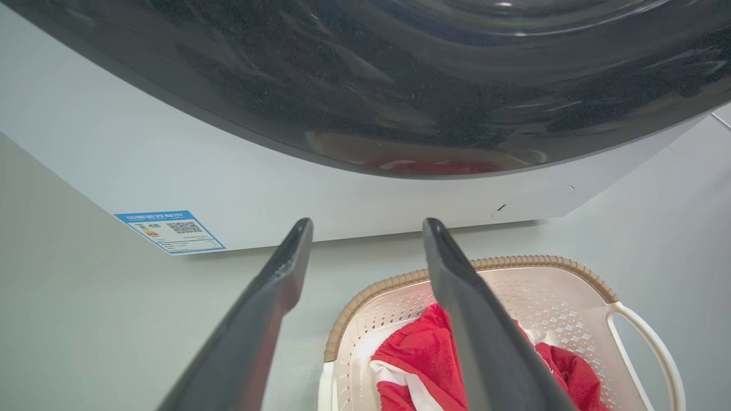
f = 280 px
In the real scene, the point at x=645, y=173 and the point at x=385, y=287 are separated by 74.9 centimeters, point to point.
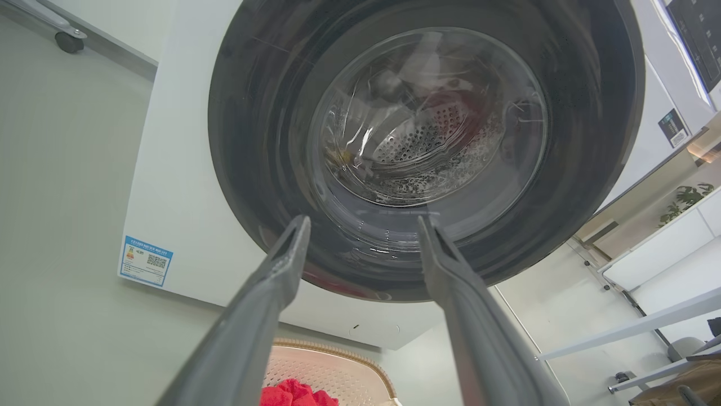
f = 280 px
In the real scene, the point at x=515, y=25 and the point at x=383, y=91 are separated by 13.9 centimeters, point to point.
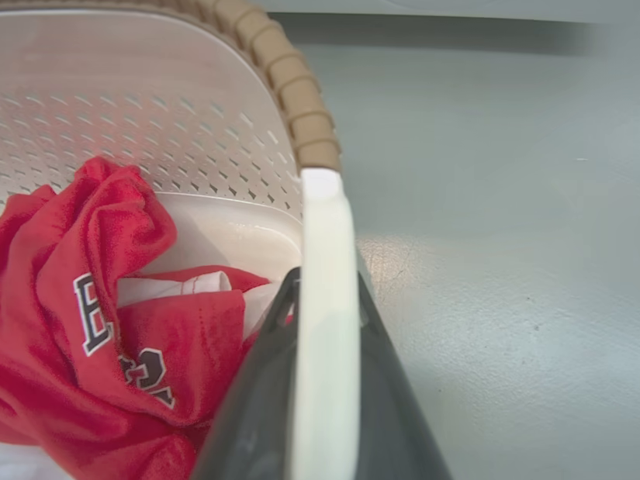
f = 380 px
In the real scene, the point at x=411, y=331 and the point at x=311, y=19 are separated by 23.0 centimeters, point to point.
